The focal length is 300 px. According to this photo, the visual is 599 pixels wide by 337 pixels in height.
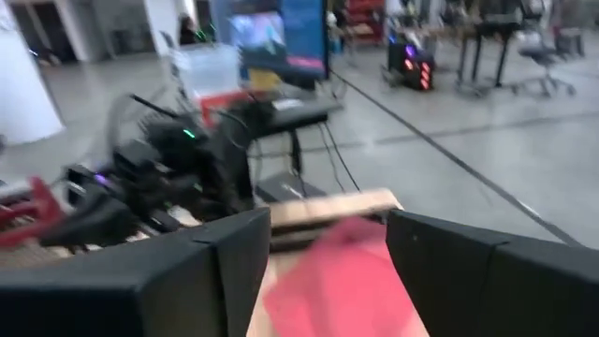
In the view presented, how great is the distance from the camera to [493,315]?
62 mm

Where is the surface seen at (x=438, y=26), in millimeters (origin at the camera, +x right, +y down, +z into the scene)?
(2263, -2329, 4867)

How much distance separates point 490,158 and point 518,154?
0.280m

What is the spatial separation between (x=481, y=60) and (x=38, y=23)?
764.7 centimetres

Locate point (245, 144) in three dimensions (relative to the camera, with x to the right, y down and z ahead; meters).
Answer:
(-0.111, -0.054, 0.632)

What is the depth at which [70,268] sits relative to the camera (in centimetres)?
4.1

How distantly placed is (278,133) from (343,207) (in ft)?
1.126

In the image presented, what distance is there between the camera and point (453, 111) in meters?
4.134

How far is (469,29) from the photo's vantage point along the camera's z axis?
4551 mm

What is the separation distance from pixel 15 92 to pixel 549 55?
7.208 m

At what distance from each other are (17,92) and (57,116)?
0.463 metres

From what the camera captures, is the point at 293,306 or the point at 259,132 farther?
the point at 259,132

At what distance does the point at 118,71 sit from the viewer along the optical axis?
5398 millimetres

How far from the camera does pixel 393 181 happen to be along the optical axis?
262.4 cm

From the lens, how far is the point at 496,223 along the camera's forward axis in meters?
2.011

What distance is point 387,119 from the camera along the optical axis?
4026 mm

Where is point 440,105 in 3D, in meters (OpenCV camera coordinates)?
(2.079, -0.957, 4.429)

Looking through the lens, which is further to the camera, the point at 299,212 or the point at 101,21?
the point at 101,21

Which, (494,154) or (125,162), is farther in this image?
(494,154)

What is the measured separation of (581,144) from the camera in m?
2.987

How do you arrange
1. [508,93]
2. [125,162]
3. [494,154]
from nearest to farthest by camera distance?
[125,162], [494,154], [508,93]

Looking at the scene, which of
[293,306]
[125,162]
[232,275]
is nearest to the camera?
[232,275]

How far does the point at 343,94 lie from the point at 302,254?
189.19 inches
